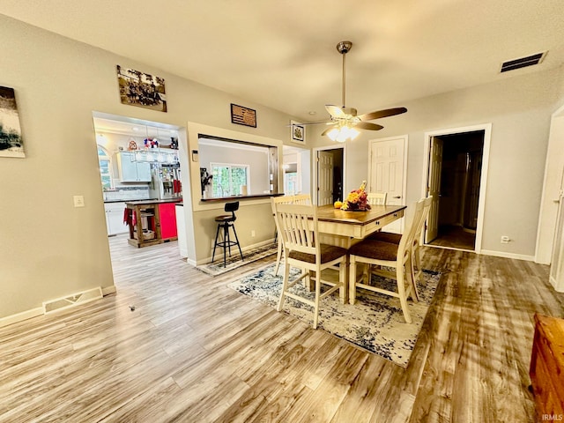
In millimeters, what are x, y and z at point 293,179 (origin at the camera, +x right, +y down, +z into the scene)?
(522, -1412, 9883)

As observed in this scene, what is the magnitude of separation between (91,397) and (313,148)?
17.4 feet

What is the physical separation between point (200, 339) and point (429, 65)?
4.03 meters

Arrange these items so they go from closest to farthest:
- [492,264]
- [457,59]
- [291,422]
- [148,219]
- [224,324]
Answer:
[291,422] → [224,324] → [457,59] → [492,264] → [148,219]

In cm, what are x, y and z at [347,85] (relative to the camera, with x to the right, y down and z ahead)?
(100, -193, 344)

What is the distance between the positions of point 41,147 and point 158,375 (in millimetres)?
2379

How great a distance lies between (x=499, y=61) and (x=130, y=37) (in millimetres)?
4254

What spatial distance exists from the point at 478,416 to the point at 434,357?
0.42 meters

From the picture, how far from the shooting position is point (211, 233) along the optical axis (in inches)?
144

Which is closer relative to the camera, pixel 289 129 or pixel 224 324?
pixel 224 324

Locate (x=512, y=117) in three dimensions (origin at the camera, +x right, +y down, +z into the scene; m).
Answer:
(3.43, -1.40, 3.35)

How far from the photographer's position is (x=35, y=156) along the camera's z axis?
7.07ft

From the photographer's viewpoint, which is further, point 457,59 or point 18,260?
point 457,59

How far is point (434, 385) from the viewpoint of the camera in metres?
1.38

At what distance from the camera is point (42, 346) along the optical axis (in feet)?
5.90

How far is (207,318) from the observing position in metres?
2.12

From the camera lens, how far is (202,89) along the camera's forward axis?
3.36 m

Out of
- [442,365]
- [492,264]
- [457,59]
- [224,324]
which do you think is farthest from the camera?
[492,264]

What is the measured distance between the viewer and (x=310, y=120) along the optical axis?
5418mm

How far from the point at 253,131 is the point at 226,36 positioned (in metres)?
1.92

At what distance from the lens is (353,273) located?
229cm

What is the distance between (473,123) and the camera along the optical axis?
362 centimetres

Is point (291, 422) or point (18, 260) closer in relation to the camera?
point (291, 422)
